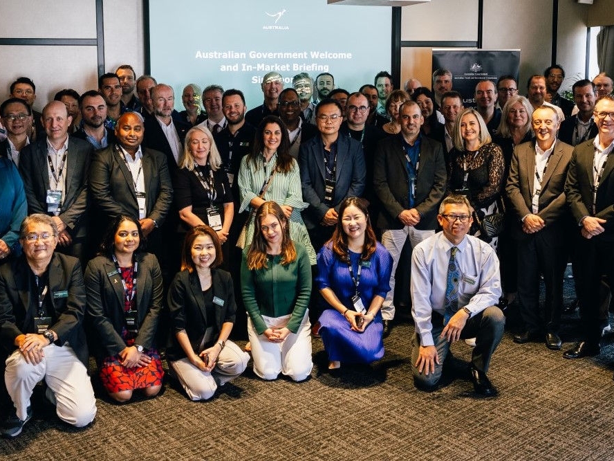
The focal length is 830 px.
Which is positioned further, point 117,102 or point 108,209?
point 117,102

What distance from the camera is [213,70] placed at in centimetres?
783

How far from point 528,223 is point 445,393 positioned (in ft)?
3.93

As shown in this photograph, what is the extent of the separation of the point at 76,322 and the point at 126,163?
114 cm

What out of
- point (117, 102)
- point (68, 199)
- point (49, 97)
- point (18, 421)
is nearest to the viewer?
point (18, 421)

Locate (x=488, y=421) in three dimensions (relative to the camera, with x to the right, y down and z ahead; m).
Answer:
(0.85, 0.89, 3.88)

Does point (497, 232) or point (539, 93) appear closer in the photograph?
point (497, 232)

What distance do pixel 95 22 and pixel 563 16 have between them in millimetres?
5089

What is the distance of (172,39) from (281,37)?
1.08 m

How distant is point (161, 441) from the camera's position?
3679 millimetres

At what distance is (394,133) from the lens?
5.74 meters

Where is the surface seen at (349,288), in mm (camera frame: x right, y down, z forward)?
(236, 325, 4616)

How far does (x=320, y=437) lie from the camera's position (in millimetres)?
3718

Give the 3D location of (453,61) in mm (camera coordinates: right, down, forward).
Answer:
(1493, -1727, 8499)

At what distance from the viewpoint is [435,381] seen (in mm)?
4300

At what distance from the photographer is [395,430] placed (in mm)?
3791

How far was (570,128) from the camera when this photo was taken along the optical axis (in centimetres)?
583

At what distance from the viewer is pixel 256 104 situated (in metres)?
8.06

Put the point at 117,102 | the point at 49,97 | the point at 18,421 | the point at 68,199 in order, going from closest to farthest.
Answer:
the point at 18,421, the point at 68,199, the point at 117,102, the point at 49,97

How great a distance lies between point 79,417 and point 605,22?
7.46 metres

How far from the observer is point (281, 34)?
26.4 ft

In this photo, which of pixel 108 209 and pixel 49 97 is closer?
pixel 108 209

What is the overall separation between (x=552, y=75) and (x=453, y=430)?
4.97m
